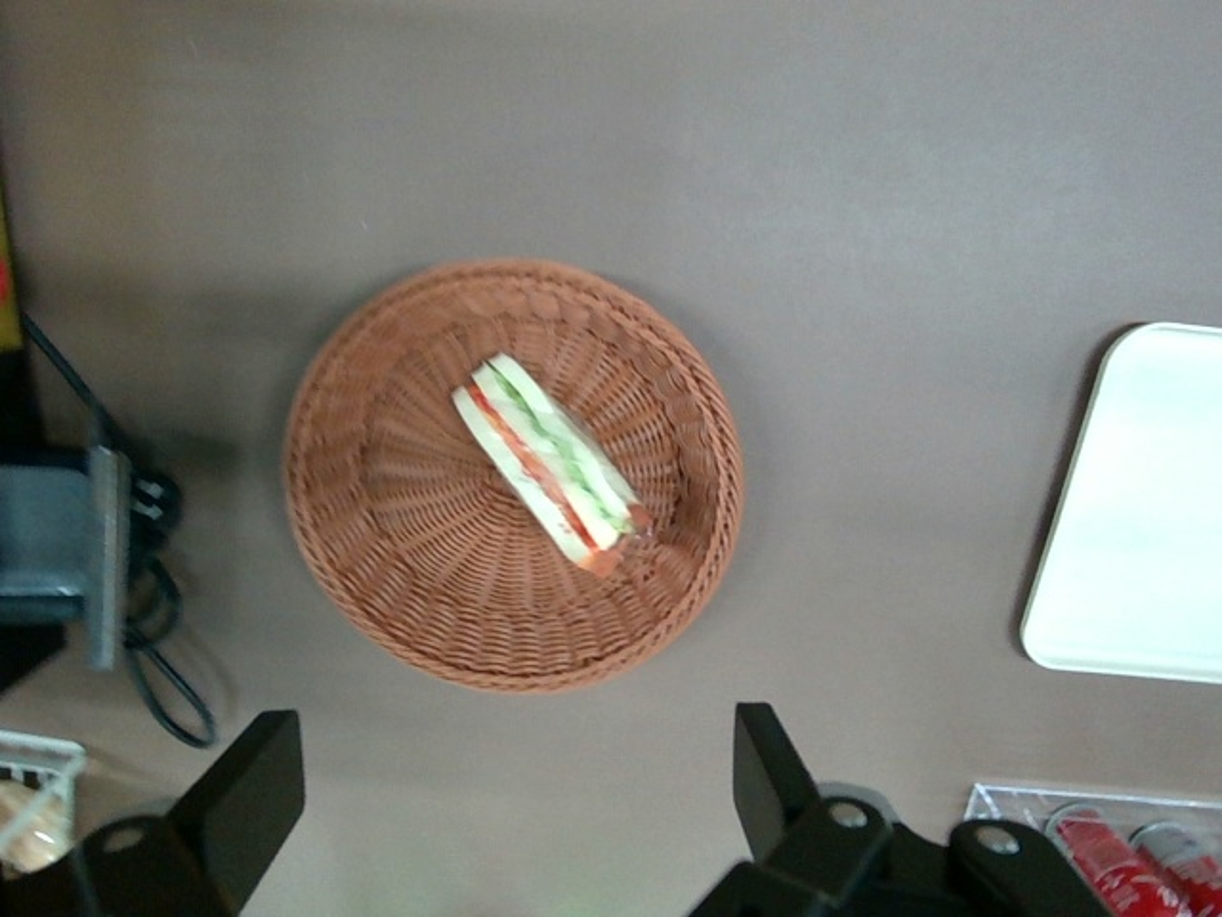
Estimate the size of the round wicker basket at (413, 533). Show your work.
Actual size ~ 28.8 cm
Opposite edges: (287, 475), (741, 475)
Apparent size = 741 - 287 = 454 px
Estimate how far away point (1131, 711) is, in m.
0.59
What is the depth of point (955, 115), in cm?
45.7
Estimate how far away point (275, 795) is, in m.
0.13
